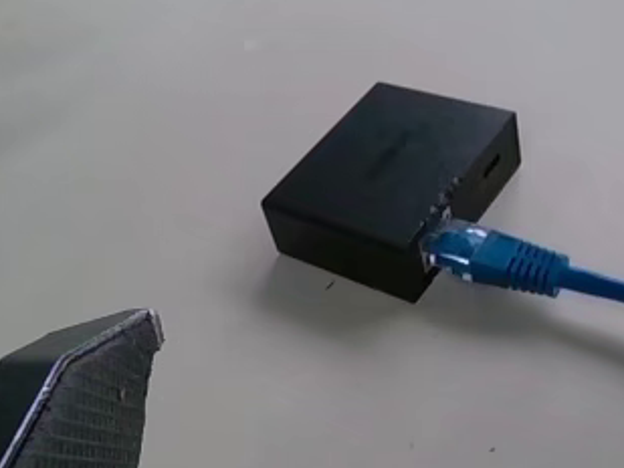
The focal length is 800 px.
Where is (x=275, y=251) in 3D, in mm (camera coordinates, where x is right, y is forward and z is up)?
(-10, 229, -5)

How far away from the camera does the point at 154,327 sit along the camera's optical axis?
10.1 centimetres

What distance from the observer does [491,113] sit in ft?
0.712

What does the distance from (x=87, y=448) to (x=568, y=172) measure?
0.576 ft

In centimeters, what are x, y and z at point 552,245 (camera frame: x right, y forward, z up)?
(6.2, 20.3, -0.3)

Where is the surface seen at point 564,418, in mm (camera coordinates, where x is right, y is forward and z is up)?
(54, 165, -39)

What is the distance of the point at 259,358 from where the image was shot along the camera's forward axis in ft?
0.660

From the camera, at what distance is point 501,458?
0.533ft

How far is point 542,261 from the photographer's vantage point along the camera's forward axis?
182 millimetres

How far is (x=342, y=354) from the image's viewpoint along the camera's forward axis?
0.196m

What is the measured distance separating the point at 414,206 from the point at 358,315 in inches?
1.23

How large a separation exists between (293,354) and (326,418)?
0.074 ft

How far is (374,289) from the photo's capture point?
8.21 inches

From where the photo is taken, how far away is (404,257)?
0.193m

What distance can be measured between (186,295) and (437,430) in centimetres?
8.5

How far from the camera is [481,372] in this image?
181 mm

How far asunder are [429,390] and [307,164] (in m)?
0.074

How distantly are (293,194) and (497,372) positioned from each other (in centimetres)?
7.2
